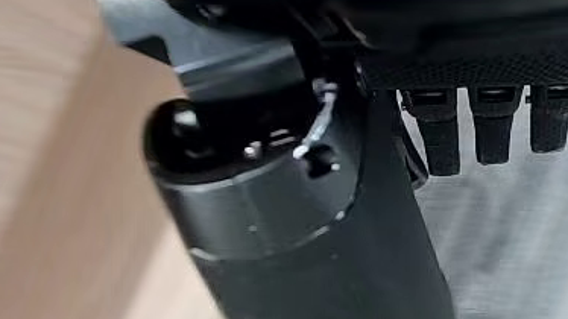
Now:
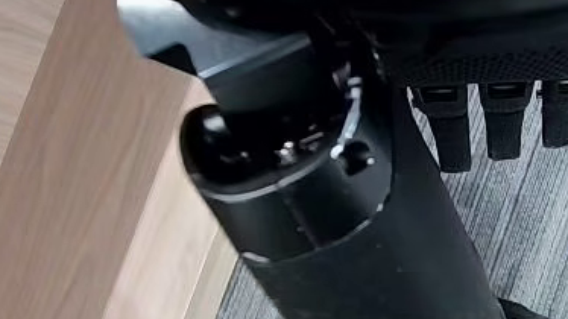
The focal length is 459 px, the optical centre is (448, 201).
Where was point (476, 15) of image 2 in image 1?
on the gripper
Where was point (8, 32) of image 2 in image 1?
[28, 73]
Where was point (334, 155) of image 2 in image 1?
moved
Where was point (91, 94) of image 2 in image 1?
[108, 135]
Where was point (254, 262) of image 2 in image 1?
on the gripper
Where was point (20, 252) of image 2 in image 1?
[21, 294]
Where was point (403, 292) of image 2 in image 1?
on the gripper
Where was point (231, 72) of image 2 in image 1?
on the gripper
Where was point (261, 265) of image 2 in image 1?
on the gripper
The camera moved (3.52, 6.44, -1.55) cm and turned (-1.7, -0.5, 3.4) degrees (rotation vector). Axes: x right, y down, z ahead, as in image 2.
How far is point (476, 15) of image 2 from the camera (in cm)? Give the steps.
In image 1: it moves with the camera, so can't triangulate
Depth by eye ≈ 5.3 cm
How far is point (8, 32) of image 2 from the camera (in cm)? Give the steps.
In image 1: (28, 73)
Lens distortion: small
Without the rotation = (28, 73) rotated by (1.7, 0.5, -3.4) degrees = (25, 84)
Disparity in y = 84 − 32 = 52 px
Pixels from centre = 84 − 201 = -117 px
Depth = (focal length × move down − pixels from centre × move ahead) / disparity = (459 × 6.44 − (-117) × (-1.55)) / 52 = (2955.96 − 181.35) / 52 = 2774.61 / 52 = 53.4 cm
